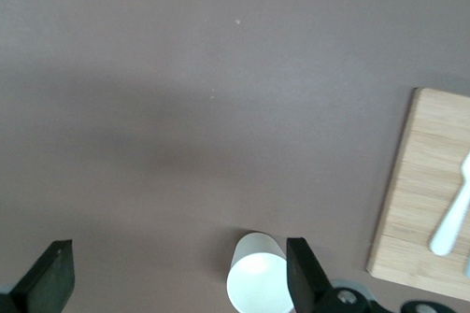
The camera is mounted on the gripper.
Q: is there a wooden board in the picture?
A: yes, there's a light wooden board on the right side.
Q: so is the cup at (258,289) left of the tool tip or what
Yes or no?
A: No.
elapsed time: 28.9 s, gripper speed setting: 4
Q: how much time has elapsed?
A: 28.9 seconds have elapsed.
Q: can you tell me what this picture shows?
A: it's a view of a plain greyish-brown surface with a white cup near the dark gripper fingers and a light wooden board on the right with a white utensil on it.
Q: What is the up/down distance the TCP must travel in the tool frame to align with the cup at (258,289) in cm?
A: The vertical component of the cup at (258,289)'s offset from the gripper axis, in the wrist image, is 17.6 cm down.
Q: Ignoring left-right and up-down, how far ahead of the fingers along the tool axis is the cup at (258,289) in cm?
A: In the pointing direction, the distance still to close between the jaws and the cup at (258,289) is 23.8 cm.
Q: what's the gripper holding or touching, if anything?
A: nothing clearly held; a white cup is next to one finger
